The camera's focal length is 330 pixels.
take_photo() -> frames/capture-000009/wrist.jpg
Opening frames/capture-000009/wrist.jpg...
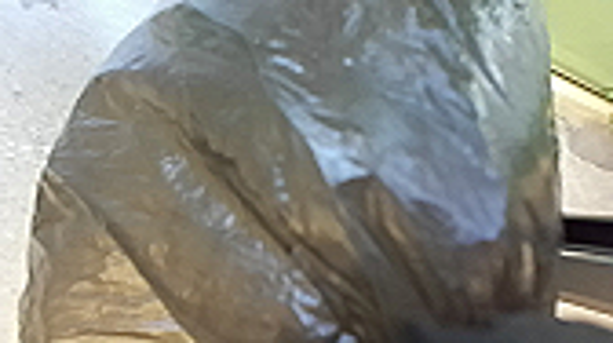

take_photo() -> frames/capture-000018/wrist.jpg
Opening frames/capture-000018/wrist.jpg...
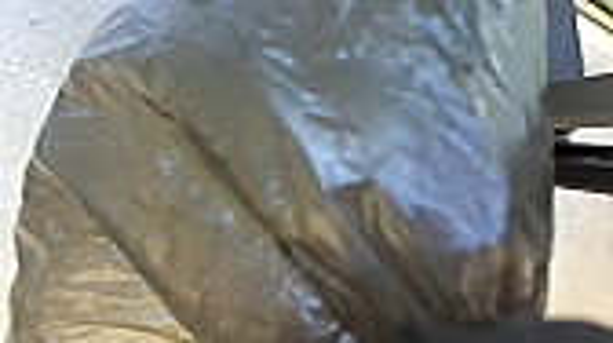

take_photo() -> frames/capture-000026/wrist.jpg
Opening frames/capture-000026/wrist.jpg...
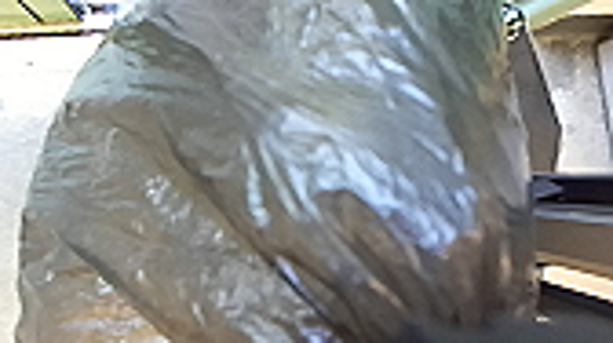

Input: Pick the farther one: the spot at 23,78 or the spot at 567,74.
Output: spot at 567,74
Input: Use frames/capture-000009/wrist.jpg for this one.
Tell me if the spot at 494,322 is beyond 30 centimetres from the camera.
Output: nope
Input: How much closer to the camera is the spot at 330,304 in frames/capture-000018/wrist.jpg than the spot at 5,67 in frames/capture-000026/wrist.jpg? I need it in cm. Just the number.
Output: 53.6
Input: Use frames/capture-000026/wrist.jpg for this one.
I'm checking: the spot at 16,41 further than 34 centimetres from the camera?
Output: yep
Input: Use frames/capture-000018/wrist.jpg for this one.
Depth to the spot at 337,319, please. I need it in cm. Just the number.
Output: 12.3
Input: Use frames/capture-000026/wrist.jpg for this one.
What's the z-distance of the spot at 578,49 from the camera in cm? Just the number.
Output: 107.2
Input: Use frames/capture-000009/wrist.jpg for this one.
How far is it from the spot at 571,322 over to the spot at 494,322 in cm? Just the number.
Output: 4.1
